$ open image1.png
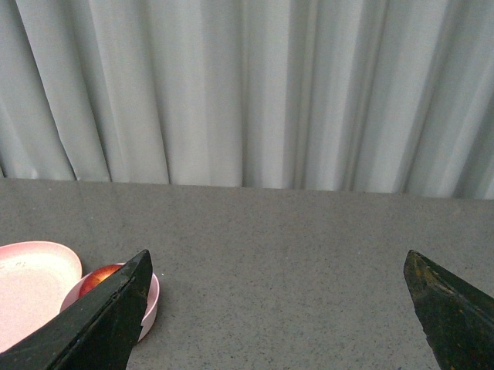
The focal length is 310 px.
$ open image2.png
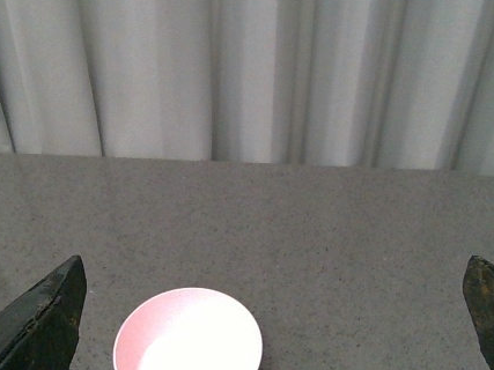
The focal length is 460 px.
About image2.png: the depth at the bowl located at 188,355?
Roughly 42.3 cm.
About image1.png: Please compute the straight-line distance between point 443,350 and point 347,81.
I get 58.9 cm.
